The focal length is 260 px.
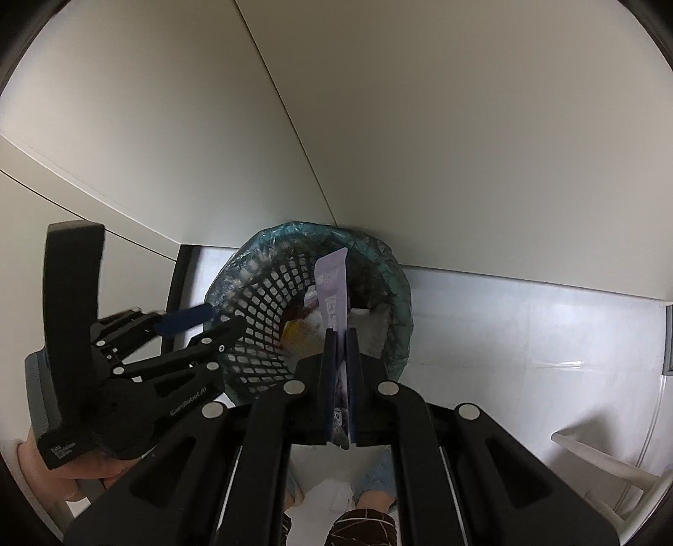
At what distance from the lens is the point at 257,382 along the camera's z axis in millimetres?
359

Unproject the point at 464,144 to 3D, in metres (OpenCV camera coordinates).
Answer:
(0.083, -0.088, 0.147)

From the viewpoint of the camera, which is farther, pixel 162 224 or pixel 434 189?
pixel 162 224

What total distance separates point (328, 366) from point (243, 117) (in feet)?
0.567

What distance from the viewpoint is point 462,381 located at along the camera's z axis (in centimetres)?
48.2

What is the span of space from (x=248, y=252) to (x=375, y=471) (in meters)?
0.529

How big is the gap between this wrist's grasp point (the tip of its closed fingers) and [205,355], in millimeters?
84

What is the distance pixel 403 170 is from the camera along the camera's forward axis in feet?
0.637

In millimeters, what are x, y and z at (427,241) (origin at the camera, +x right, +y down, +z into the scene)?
(112, -43, 329)

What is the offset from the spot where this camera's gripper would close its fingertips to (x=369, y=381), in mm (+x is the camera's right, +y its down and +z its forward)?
(8, 1, -44)

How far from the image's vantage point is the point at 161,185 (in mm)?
261

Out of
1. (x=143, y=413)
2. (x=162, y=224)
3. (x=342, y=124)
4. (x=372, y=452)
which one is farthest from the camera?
(x=372, y=452)

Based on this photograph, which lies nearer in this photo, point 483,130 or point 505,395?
point 483,130

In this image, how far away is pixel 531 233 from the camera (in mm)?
238

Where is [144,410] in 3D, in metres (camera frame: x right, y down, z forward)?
(-0.085, 0.058, 0.075)

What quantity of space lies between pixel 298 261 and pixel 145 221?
1.136ft

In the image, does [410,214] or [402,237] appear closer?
[410,214]

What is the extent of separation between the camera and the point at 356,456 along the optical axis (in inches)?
19.06

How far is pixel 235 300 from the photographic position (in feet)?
1.111

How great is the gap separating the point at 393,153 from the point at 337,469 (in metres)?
0.629

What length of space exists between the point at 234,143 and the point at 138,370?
18.2 cm

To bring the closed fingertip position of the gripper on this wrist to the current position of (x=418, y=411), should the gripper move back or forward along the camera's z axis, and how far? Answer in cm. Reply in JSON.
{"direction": "back", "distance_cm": 6.4}

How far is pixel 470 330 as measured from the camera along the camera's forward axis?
0.502 m

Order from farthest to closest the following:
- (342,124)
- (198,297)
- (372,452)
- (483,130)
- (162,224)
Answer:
(198,297)
(372,452)
(162,224)
(342,124)
(483,130)

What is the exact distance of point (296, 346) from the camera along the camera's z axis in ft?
1.641

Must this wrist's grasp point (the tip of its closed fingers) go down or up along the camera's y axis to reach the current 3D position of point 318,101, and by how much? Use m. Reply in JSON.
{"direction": "up", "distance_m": 0.144}

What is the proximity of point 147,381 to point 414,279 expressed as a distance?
1.701ft
